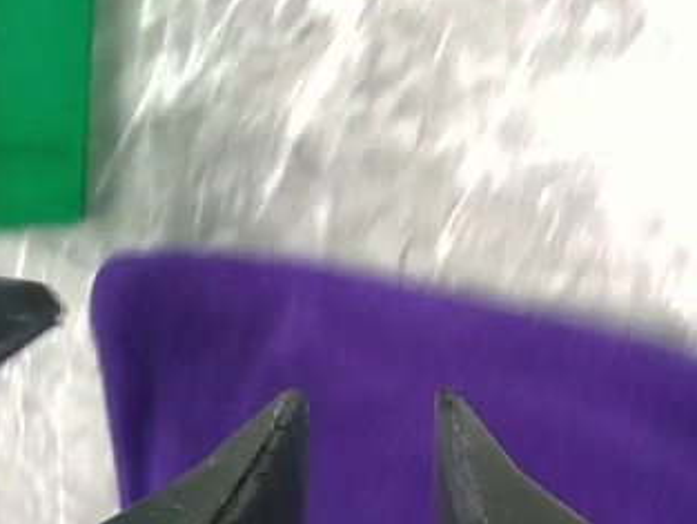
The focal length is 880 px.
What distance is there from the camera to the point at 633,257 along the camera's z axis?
20.6 centimetres

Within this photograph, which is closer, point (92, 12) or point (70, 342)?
point (92, 12)

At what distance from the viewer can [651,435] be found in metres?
0.199

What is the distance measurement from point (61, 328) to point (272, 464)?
0.350m

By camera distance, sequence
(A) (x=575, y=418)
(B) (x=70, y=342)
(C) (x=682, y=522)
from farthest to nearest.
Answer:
(B) (x=70, y=342), (A) (x=575, y=418), (C) (x=682, y=522)

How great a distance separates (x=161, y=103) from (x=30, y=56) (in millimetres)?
62

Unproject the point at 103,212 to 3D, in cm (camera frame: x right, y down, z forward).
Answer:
(-10.9, -2.2, 40.0)

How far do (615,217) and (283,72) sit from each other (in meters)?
0.136

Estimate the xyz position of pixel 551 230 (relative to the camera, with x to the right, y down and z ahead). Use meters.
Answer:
(0.052, -0.008, 0.223)

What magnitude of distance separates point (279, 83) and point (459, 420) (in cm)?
19.8

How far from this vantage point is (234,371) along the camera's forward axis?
31.9 centimetres

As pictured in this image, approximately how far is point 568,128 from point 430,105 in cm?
4.7

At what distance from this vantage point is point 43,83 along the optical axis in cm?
38.0

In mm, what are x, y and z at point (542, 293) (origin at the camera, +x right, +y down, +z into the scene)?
(50, 8, 226)

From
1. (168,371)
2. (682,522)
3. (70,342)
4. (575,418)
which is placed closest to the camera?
(682,522)

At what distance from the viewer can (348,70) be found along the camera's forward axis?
0.277m

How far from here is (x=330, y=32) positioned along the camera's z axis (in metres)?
0.282

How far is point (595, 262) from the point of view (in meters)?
0.214

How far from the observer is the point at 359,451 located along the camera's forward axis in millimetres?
273

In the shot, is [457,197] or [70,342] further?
[70,342]

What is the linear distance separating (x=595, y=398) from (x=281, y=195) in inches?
5.41

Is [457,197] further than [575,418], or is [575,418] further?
[457,197]

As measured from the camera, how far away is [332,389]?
28.2 cm
